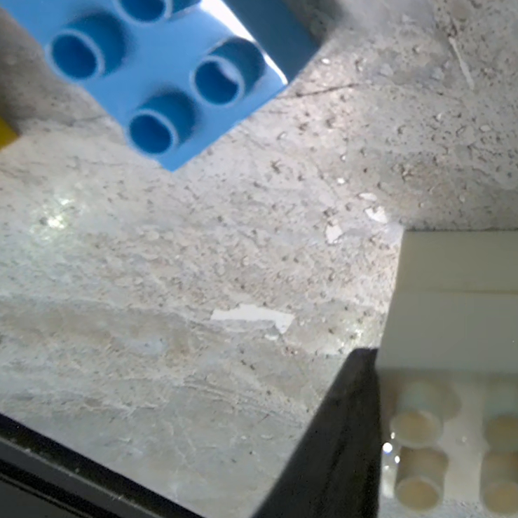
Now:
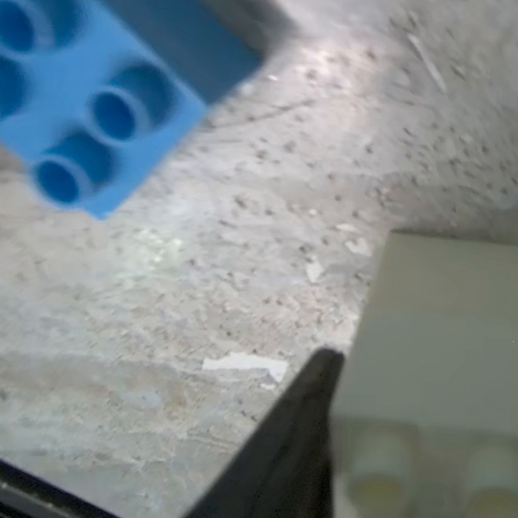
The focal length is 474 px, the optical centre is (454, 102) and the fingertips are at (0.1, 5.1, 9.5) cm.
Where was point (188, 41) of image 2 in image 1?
[269, 24]
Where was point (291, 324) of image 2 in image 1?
[303, 280]
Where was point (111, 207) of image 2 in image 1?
[182, 161]
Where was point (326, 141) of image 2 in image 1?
[363, 120]
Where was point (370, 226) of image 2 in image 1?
[390, 197]
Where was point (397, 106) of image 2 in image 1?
[430, 96]
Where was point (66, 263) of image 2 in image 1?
[92, 212]
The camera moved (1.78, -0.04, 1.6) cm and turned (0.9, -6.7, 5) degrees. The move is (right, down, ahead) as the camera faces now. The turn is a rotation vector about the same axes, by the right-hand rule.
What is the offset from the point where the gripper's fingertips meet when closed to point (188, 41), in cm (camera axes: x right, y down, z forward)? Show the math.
Match in image 1: (269, 24)
Lens distortion: small
Without the rotation = (269, 24) rotated by (-0.9, 6.7, -5) degrees = (325, 48)
Disparity in x = 325 - 188 = 137 px
Pixels from centre = 325 - 454 = -129 px
Depth = (focal length * move right - pixels from centre * move ahead) / disparity = (474 * 1.78 - (-129) * 1.6) / 137 = (843.72 - (-206.4)) / 137 = 1050.12 / 137 = 7.7 cm
Right of the camera = (x - centre x) * depth / focal length = (188 - 454) * 7.7 / 474 = -4.3 cm
Down from the camera = (y - centre y) * depth / focal length = (41 - 102) * 7.7 / 474 = -1.0 cm
Offset = (right, down, depth) - fingertips = (-4.3, -1.0, 7.7) - (0.1, 5.1, 9.5) = (-4.4, -6.1, -1.8) cm
If I closed now, would that point be between the fingertips? no
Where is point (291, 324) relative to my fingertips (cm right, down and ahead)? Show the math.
Match in image 1: (303, 280)
Lens distortion: small
Without the rotation = (303, 280) rotated by (-0.9, 6.7, -5) degrees = (377, 293)
Disparity in x = 377 - 291 = 86 px
Pixels from centre = 377 - 454 = -77 px
Depth = (focal length * move right - pixels from centre * move ahead) / disparity = (474 * 1.78 - (-77) * 1.6) / 86 = (843.72 - (-123.2)) / 86 = 966.92 / 86 = 11.2 cm
Right of the camera ≈ -3.9 cm
Down from the camera ≈ 4.9 cm
Offset = (right, down, depth) - fingertips = (-3.9, 4.9, 11.2) - (0.1, 5.1, 9.5) = (-4.0, -0.2, 1.7) cm
If I closed now, would that point be between the fingertips? no
